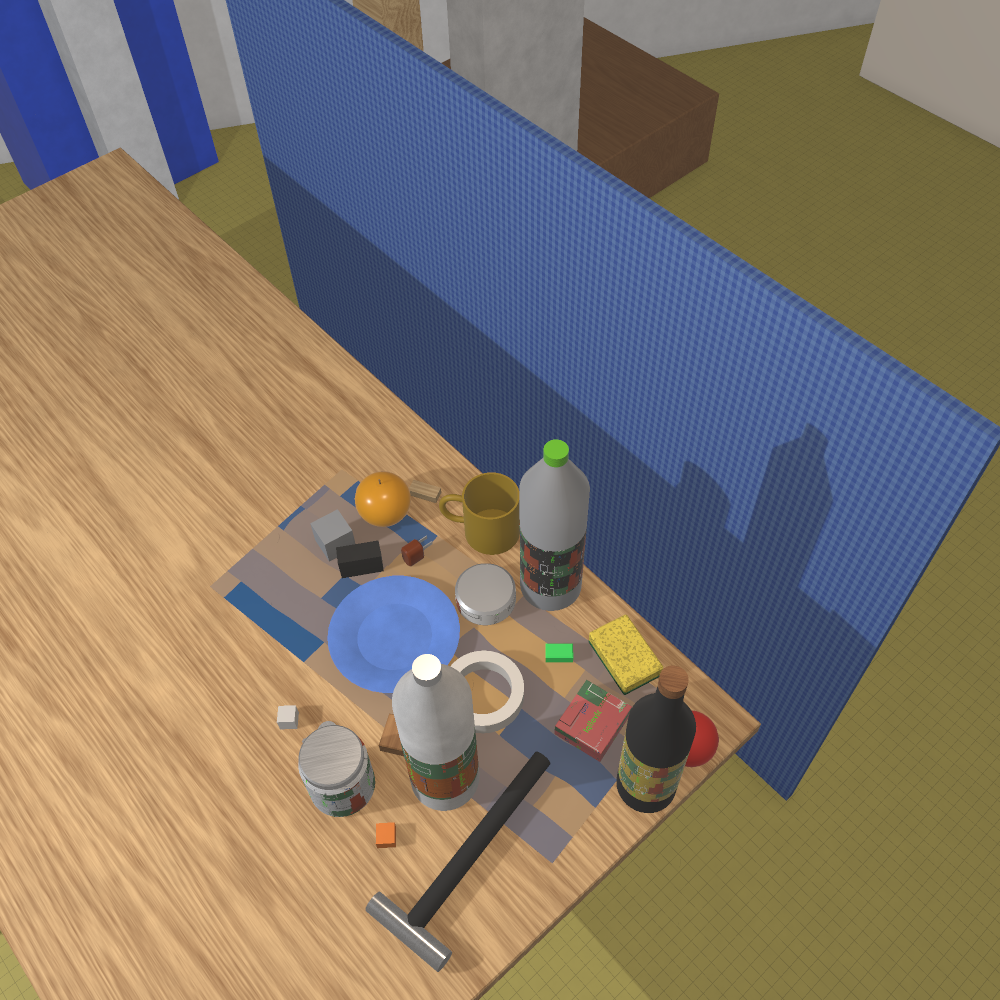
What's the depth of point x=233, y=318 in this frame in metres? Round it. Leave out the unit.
1.8
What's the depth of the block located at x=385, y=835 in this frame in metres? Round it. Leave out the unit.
1.3
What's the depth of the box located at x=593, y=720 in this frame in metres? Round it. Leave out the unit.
1.3
